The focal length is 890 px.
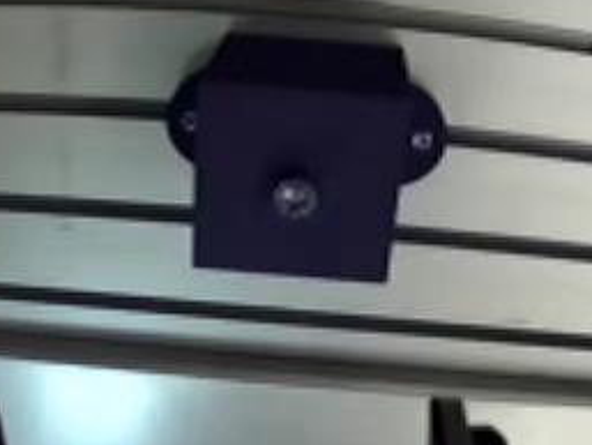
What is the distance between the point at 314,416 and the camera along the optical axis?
1.447 feet

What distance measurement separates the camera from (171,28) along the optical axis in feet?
1.203

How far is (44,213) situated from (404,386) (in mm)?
195

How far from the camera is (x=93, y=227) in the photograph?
41.1cm

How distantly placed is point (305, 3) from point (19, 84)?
0.131 m

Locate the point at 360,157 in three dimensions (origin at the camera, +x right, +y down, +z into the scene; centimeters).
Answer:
(2.3, -2.3, 31.3)

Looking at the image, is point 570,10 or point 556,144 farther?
point 556,144

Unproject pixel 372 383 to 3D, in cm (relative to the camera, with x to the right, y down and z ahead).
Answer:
(3.8, 8.0, 43.3)

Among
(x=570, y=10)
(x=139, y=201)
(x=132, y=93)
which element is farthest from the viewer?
(x=139, y=201)

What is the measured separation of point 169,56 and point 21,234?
0.383 ft

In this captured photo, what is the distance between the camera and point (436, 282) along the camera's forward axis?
1.356 feet

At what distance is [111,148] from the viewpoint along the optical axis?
0.393 m

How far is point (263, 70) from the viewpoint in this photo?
32.0cm

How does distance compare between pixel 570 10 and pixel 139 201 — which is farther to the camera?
pixel 139 201

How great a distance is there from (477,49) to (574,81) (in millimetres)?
45

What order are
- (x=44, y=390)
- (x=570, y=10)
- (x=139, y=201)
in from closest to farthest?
(x=570, y=10)
(x=139, y=201)
(x=44, y=390)

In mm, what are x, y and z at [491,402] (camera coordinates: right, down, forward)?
(98, 89, 428)

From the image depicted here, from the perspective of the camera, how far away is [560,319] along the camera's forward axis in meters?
0.418

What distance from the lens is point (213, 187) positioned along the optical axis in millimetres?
322

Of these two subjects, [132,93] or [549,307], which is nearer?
[132,93]

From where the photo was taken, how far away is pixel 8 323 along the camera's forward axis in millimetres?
439

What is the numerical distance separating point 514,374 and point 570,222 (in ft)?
0.295

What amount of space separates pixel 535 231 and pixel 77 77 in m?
0.218
